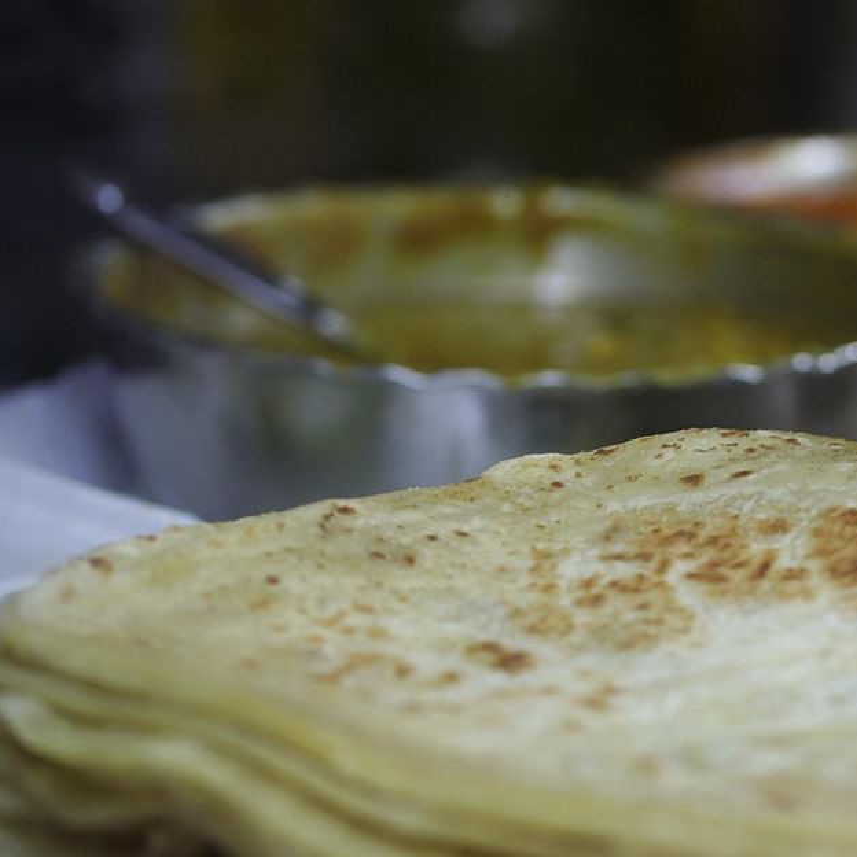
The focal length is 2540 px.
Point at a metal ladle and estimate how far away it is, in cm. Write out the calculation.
Pixel: (217, 264)
Edges: (70, 176), (363, 349)
Size in pixels = √((363 - 70)² + (349 - 176)²) = 340 px
Real size ≈ 10.1 cm
Depth = focal length × real size / size in pixels = 2540 × 10.1 / 340 = 75.5 cm
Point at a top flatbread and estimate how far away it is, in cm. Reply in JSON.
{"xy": [736, 644], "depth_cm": 42.4}
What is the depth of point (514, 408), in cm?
64.1
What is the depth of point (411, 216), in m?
0.847
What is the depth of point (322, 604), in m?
0.431
